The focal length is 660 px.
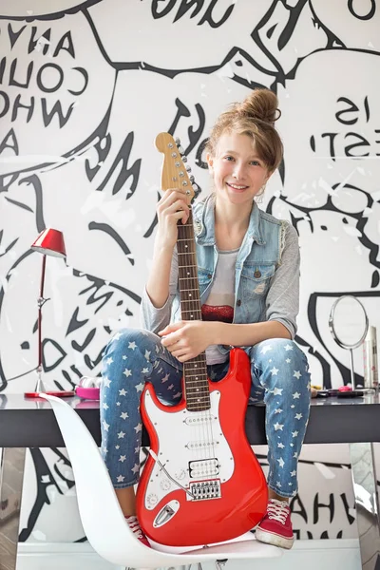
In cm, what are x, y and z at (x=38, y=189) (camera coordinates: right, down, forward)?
(-52, -33, 226)

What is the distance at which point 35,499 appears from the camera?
214cm

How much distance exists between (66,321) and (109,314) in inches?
5.8

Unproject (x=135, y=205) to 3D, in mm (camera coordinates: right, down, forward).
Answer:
(-186, -270, 2248)

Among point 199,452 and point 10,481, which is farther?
point 10,481

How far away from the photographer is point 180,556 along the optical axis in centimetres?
119

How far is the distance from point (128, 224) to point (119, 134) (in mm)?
319

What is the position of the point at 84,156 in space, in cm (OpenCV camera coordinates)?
(-36, -44, 227)

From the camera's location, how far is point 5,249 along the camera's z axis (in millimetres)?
2244

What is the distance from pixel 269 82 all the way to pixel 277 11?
10.2 inches

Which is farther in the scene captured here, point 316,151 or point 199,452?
point 316,151

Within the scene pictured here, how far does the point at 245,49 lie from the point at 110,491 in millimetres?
1658

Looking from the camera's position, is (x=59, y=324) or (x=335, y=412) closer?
(x=335, y=412)

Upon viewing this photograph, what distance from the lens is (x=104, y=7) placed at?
2328mm

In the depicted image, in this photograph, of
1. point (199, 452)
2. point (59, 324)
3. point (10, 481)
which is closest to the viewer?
point (199, 452)

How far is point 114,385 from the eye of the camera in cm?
129

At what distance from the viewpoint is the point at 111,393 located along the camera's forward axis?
4.25ft

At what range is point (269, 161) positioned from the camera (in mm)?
1606

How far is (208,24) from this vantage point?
7.59ft

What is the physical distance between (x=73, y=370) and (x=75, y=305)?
216mm

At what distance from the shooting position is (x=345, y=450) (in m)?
2.14

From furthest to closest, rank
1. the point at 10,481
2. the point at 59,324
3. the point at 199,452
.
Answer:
the point at 59,324 > the point at 10,481 > the point at 199,452

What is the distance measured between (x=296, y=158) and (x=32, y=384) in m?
1.18
